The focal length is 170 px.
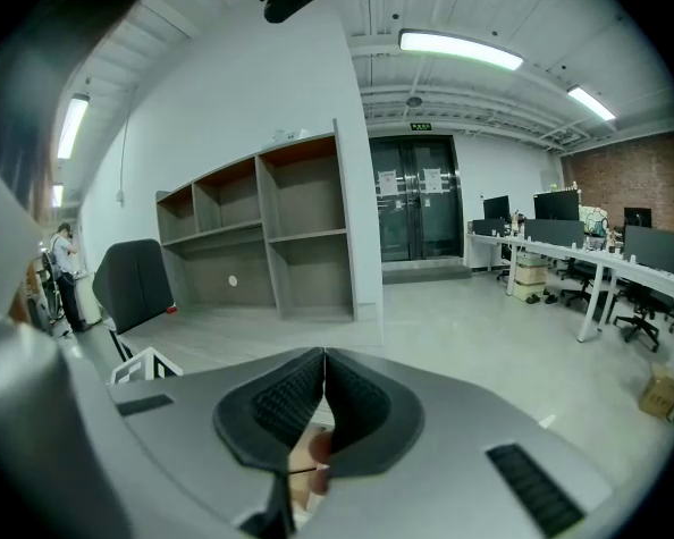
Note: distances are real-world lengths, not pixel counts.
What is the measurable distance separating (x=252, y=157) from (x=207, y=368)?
0.612m

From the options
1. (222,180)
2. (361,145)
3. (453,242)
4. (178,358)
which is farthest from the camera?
(453,242)

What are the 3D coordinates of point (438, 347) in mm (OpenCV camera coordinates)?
(850, 652, 1250)

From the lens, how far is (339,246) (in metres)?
0.586

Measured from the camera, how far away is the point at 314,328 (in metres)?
0.493

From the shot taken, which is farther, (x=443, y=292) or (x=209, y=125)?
(x=443, y=292)

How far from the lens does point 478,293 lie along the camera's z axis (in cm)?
204.6

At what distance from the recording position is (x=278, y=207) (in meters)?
0.573

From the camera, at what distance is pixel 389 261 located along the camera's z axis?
315.8cm

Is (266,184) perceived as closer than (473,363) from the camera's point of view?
Yes

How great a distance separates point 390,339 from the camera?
1.462 metres

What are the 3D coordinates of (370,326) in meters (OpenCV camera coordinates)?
(0.097, 0.164, 0.479)

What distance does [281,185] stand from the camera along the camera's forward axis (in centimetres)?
56.6

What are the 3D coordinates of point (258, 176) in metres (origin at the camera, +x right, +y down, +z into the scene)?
(-0.238, -0.284, 0.452)

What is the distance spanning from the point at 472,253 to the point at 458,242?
0.336m

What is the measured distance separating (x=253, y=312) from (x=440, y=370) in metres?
1.271

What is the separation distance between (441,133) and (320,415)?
3.964 meters

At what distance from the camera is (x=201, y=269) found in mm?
711

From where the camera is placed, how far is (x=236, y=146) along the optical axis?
1.794ft

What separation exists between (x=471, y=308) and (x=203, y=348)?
2.411m

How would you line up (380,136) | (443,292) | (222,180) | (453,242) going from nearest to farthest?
(222,180)
(443,292)
(380,136)
(453,242)

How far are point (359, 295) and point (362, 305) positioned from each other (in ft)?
0.128

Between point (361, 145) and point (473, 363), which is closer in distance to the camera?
point (361, 145)
